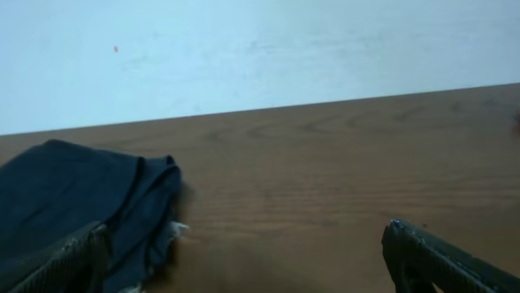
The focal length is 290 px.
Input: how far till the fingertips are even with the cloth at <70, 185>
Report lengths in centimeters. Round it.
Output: Still 21cm.
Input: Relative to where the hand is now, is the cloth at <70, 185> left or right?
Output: The cloth at <70, 185>? left.
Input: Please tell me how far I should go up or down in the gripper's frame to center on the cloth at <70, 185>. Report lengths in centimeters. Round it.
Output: Shift 14cm down.
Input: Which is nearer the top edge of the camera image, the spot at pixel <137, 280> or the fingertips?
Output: The fingertips are nearer the top of the camera image than the spot at pixel <137, 280>.
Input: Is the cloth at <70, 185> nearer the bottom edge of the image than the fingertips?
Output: No.
